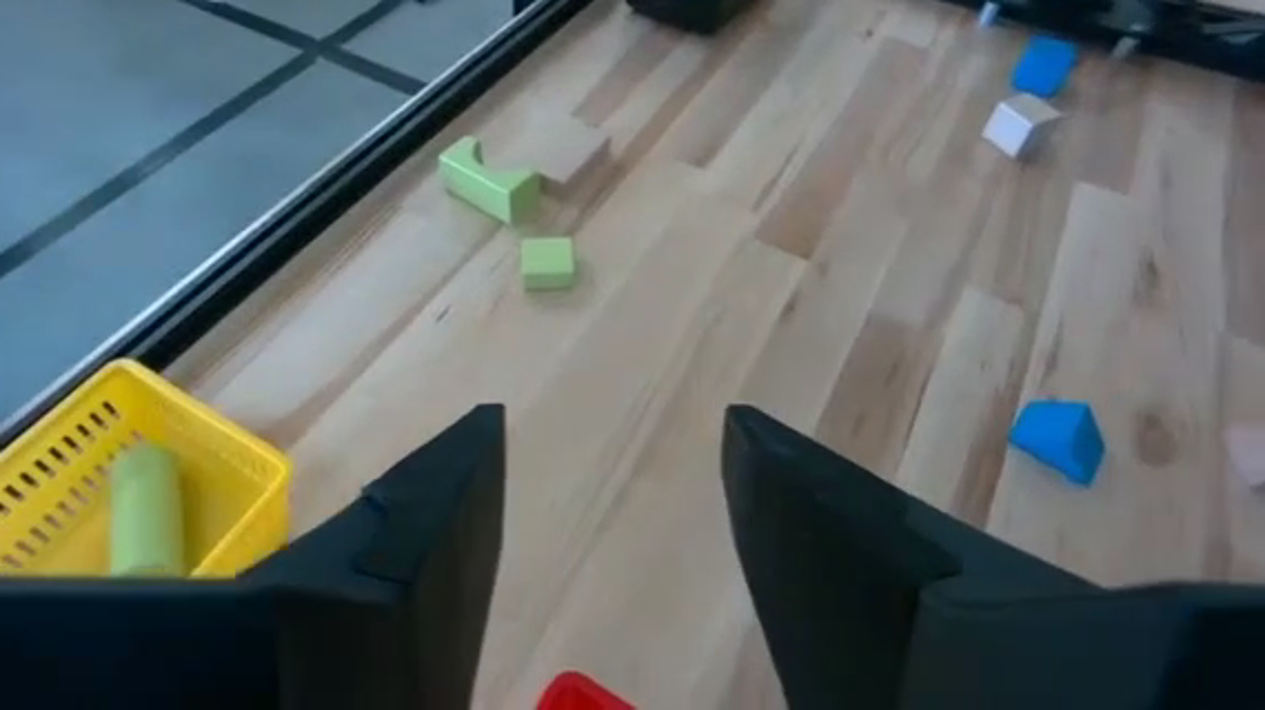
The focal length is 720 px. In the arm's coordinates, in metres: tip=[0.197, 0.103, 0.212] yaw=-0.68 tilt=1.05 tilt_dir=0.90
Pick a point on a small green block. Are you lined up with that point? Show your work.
Small green block: pixel (544, 262)
Spot straight below the gripper: below the image
Offset right in the image ≈ -0.025 m
Offset up in the image ≈ 0.247 m
Image right, in the arm's axes = (cos(yaw), sin(yaw)) = (cos(-0.68), sin(-0.68)) = (0.778, -0.629)
Image up, in the arm's axes = (-sin(yaw), cos(yaw)) = (0.629, 0.778)
Move = offset right · image right + offset up · image up = -0.025 · (0.778, -0.629) + 0.247 · (0.629, 0.778) = (0.136, 0.208) m
New position = tip + move = (0.197, 0.103) + (0.136, 0.208) = (0.333, 0.311) m
Distance to move = √(0.136² + 0.208²) = 0.249 m
Lined up (within 0.02 m)? 0.249 ≥ 0.02, so no
